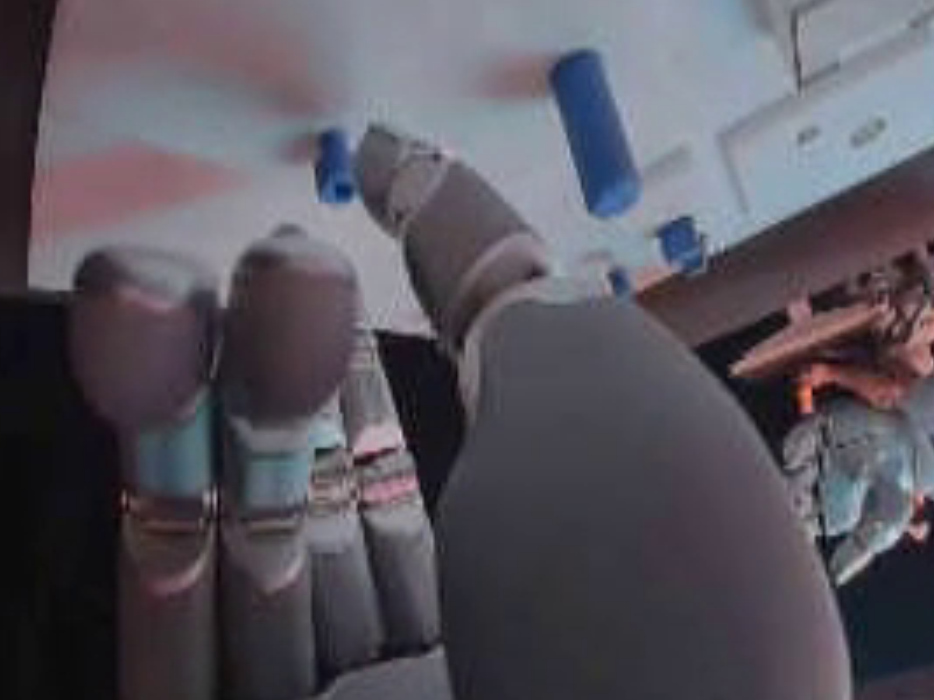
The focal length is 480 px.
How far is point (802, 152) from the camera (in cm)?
20.1
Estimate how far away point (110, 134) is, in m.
0.10
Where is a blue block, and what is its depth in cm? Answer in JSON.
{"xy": [334, 169], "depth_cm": 12.8}
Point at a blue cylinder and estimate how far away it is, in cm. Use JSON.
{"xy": [596, 131], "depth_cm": 11.7}
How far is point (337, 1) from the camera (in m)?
0.10
